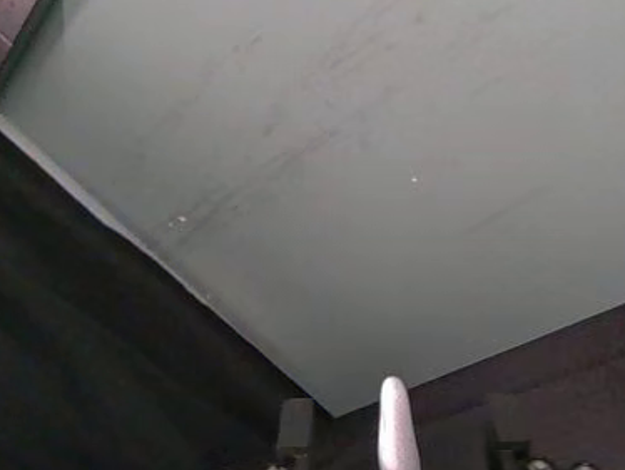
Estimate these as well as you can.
**Question:** From where this photo was taken, how far away is point (624, 390), in cm?
**Answer:** About 34.2 cm.

**Question:** Now find how far point (341, 308) is from point (607, 360). Answer in cm.
**Answer:** About 58.6 cm apart.

**Question:** depth of point (321, 373)
Answer in cm.
**Answer:** Approximately 104.1 cm.

**Question:** For point (533, 398) and point (341, 308), whose distance to the camera is larger?
**Answer:** Point (341, 308) is the farther one.

**Question:** Check whether the distance from the camera to point (238, 15) exceeds 40 cm. Write 1 for yes and 0 for no.
**Answer:** 1

**Question:** Could you estimate how far point (122, 357) is from the camera, in cm?
**Answer:** Roughly 98.9 cm.

**Question:** what depth is point (607, 360) at
Answer in cm.
**Answer:** Estimated at 36.3 cm.

**Question:** What's the as-the-crow-flies distance from point (533, 398) to point (122, 357), in cm?
**Answer:** My estimate is 72.8 cm.

